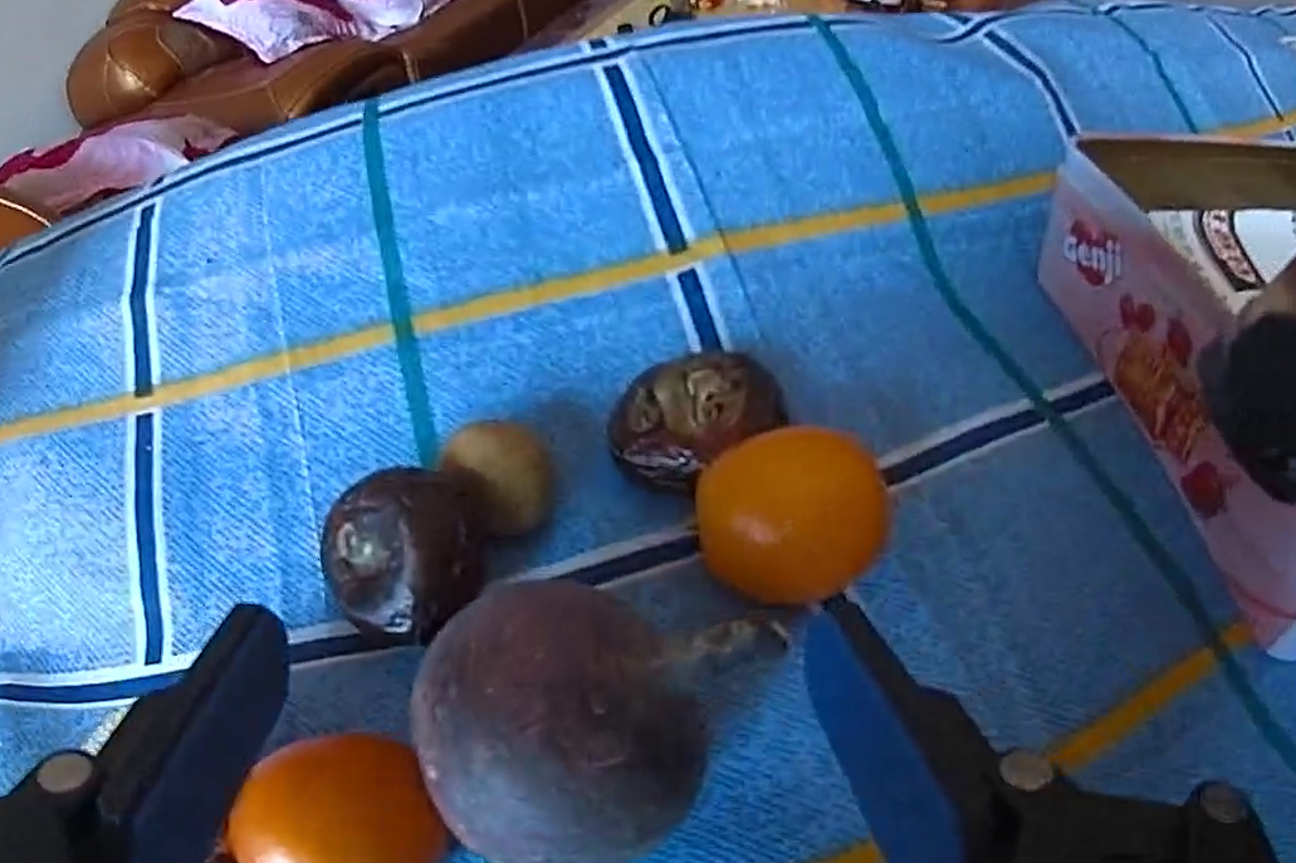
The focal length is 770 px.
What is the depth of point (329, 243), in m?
0.213
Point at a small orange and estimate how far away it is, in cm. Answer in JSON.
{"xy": [337, 827], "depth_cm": 10.8}
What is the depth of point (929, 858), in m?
0.062
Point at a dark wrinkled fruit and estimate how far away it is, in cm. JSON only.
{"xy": [404, 569], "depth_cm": 14.9}
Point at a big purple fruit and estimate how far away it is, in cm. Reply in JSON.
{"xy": [561, 745], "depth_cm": 9.7}
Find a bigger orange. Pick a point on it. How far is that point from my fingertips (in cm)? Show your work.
Where the fingertips would meet: at (541, 610), depth ≈ 13.1 cm
Bigger orange: at (793, 513), depth ≈ 13.6 cm
Ahead = object depth − fingertip depth = 13.6 − 13.1 = 0.5 cm
Right of the fingertips ≈ 4.6 cm
Down from the fingertips ≈ -1.6 cm
Straight-line distance = √(ahead² + right² + down²) = √(0.5² + 4.6² + (-1.6)²) = 4.9 cm
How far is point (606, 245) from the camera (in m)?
0.210
